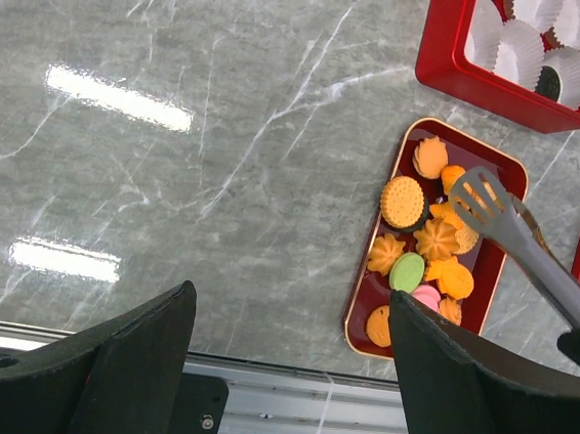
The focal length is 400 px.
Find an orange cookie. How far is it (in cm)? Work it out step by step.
Position in the image: (377, 330)
Endpoints: (377, 308), (378, 345)
Span in the image = sqrt((378 - 377)**2 + (345 - 308)**2) = 37 px
True span ~ 3.9 cm
Depth = focal length * true span / span in the image = 400 * 3.9 / 37 = 42.2 cm
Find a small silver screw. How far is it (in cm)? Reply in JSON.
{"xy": [207, 422], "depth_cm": 36.3}
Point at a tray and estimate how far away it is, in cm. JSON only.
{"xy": [468, 153], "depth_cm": 42.2}
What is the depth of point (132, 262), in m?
0.328
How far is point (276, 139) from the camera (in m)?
0.354
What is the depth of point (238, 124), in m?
0.341
